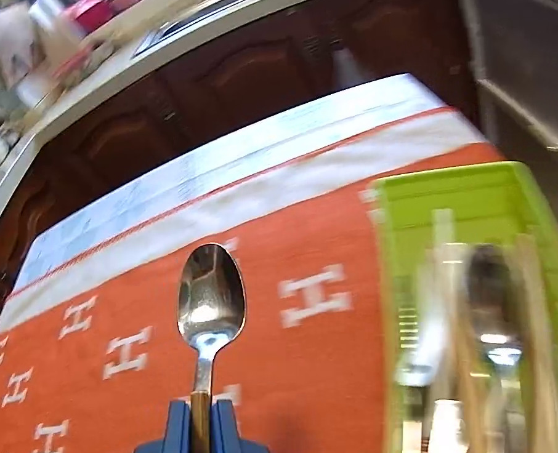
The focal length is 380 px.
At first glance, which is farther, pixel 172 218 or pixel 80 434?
pixel 172 218

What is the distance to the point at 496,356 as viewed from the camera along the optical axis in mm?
176

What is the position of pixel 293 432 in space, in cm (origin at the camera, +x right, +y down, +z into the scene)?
(1.3, 12.5, 20.7)

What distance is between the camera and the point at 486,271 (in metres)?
0.192

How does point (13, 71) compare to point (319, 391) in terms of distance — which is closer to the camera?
point (319, 391)

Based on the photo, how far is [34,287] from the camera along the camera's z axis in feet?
1.482

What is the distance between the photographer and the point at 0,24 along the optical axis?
73.0cm

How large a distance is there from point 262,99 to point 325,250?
64.0 cm

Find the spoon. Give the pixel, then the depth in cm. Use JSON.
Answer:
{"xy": [212, 298], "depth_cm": 14.2}

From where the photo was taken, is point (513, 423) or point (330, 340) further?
point (330, 340)

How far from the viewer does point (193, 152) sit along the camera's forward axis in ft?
1.725

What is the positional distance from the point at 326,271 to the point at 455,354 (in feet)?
0.419

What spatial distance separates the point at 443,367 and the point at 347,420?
0.068 metres

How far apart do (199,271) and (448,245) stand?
0.177 meters

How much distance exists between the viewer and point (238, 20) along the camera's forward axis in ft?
2.356

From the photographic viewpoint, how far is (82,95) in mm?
795

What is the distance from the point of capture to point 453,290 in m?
0.212

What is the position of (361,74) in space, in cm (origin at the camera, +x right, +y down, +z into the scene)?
(20.1, -35.8, 81.6)
